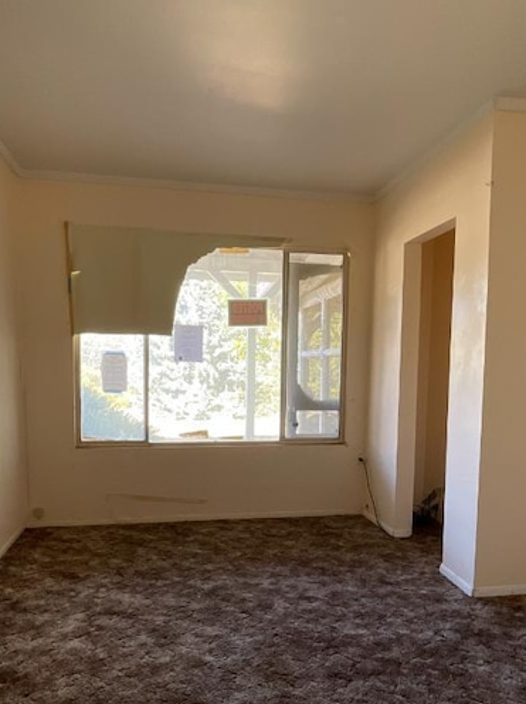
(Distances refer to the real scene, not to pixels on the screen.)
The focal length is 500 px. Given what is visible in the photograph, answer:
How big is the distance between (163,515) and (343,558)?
1542 mm

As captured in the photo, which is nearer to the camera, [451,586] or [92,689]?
[92,689]

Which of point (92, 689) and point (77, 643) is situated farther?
point (77, 643)

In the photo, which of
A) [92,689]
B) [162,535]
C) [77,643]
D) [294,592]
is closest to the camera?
[92,689]

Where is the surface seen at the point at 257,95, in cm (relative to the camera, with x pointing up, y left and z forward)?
(133, 3, 279)

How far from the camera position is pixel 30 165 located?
382cm

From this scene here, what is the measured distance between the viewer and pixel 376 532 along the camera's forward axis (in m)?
3.82

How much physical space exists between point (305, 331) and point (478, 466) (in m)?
1.99

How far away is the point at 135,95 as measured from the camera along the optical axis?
2.80 m

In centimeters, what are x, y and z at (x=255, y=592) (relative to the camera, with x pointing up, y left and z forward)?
(-138, 4, 273)

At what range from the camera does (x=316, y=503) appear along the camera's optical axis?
4.25 m

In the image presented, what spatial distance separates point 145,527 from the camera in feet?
12.6

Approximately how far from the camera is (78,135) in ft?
10.8

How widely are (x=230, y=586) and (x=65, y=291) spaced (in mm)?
2530

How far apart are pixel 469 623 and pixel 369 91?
108 inches

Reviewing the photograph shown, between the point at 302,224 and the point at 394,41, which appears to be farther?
the point at 302,224

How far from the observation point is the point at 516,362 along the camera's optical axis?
280cm

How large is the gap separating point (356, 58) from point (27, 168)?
260 centimetres

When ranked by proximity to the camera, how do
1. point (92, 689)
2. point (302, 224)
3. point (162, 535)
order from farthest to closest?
point (302, 224) → point (162, 535) → point (92, 689)

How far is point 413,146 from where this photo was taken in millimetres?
3402

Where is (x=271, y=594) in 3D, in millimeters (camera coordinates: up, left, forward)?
(-1378, -46, 2713)

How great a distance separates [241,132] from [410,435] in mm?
2411

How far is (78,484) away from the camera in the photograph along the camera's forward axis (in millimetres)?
3887
